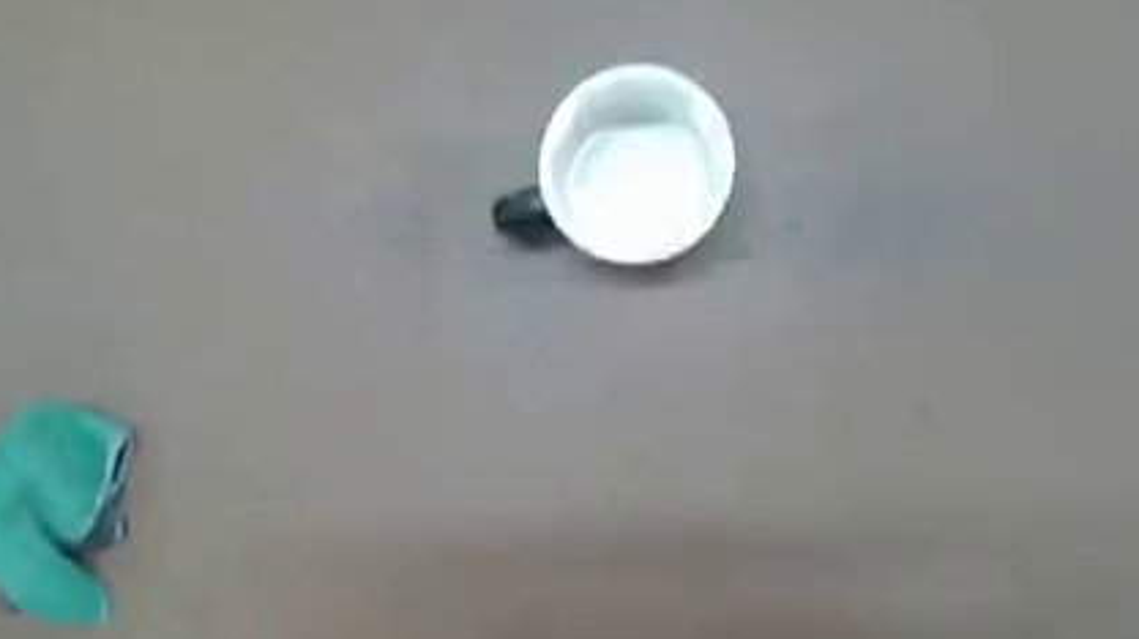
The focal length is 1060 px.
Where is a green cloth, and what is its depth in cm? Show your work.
Location: (34, 506)
Endpoints: (12, 606), (36, 406)
Size in the image = √((36 - 12)² + (606 - 406)²) = 201 px
True size ≈ 12.1 cm
Distance = focal length · true size / size in the image = 1060 · 12.1 / 201 = 63.8 cm
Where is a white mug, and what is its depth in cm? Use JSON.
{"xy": [637, 170], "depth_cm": 58.3}
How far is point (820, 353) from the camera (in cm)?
60.1
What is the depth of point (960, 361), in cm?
59.4
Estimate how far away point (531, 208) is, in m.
0.548
